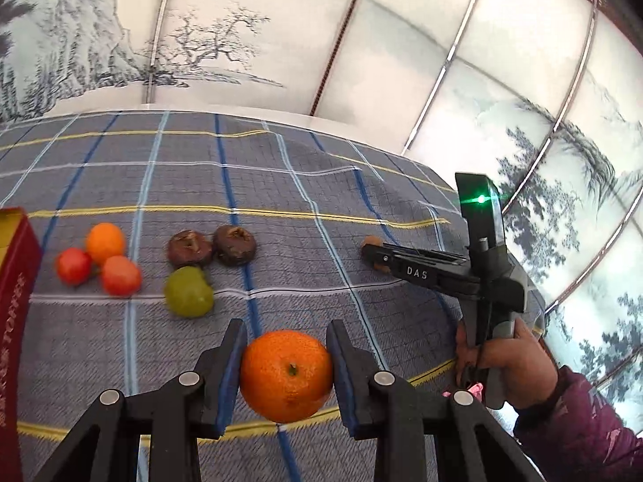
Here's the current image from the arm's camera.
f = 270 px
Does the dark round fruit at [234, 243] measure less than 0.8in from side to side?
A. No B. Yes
A
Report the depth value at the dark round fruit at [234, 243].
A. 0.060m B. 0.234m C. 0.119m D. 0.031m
B
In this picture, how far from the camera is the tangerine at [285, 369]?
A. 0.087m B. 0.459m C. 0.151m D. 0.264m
A
